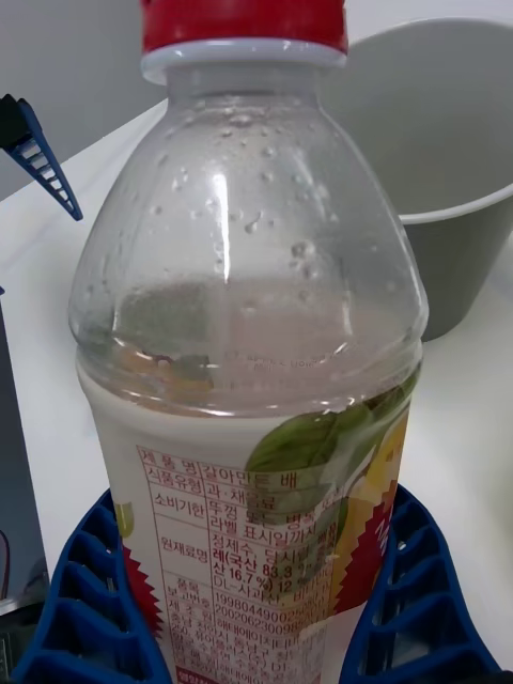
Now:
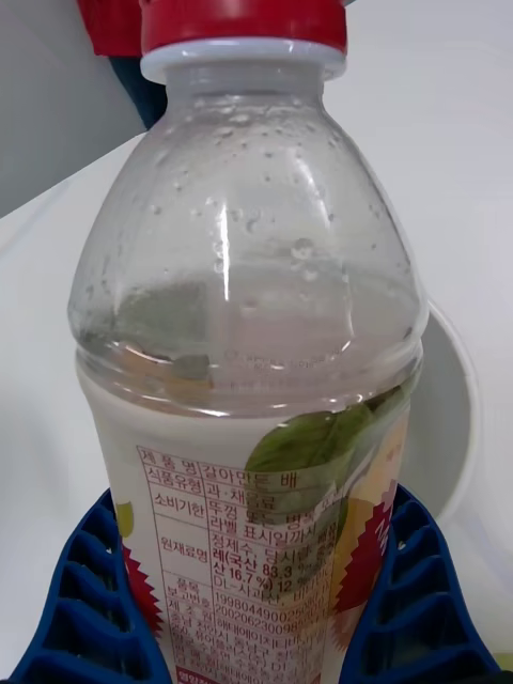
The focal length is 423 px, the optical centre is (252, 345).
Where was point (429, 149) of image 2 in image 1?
out of view
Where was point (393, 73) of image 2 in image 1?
out of view
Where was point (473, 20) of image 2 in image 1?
out of view
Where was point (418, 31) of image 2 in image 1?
out of view
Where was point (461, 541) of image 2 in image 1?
out of view
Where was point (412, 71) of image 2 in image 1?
out of view
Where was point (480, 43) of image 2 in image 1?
out of view
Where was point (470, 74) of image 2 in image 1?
out of view
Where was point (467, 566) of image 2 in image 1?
out of view
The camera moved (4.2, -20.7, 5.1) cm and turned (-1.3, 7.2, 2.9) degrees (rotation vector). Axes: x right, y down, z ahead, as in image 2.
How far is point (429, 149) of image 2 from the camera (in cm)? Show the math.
In image 1: out of view, so can't triangulate
Depth by eye: about 57.8 cm
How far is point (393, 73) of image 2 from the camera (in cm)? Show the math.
In image 1: out of view, so can't triangulate
Depth by eye: about 64.8 cm
